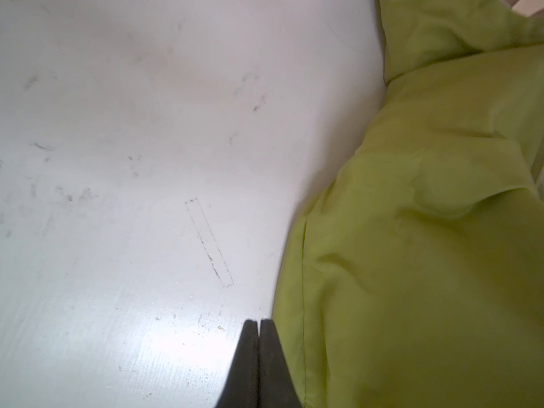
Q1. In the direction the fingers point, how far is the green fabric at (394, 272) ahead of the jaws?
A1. 4.4 inches.

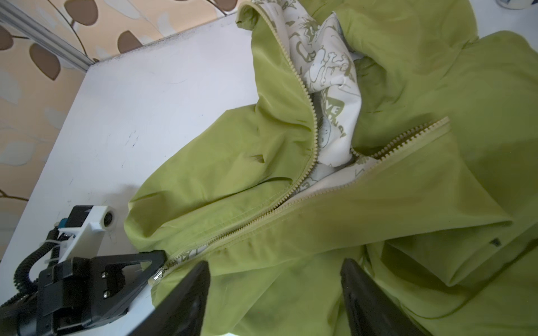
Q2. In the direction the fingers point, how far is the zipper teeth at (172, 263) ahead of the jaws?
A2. 4.2 inches.

